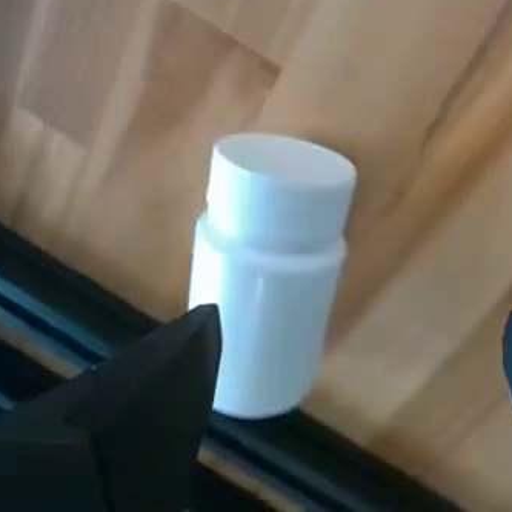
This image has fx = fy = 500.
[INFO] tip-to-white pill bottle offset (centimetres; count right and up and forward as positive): [-2.2, 0.8, 1.2]
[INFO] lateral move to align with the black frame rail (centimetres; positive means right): -11.6
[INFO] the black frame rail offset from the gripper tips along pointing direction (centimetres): 5.5
